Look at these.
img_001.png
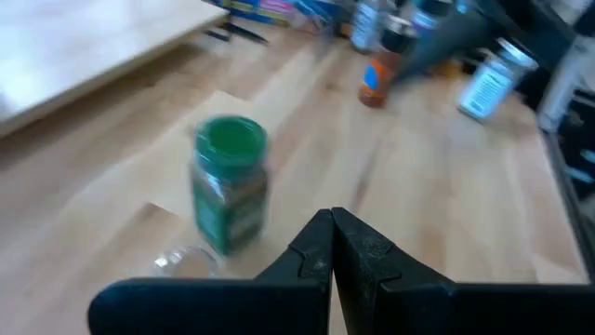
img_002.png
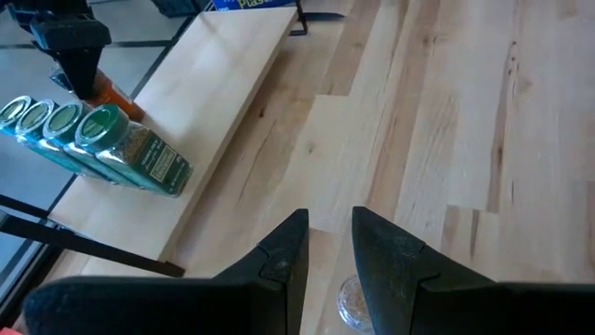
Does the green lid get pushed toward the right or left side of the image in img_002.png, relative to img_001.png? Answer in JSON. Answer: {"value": "left"}
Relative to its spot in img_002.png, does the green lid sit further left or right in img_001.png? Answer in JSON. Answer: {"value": "right"}
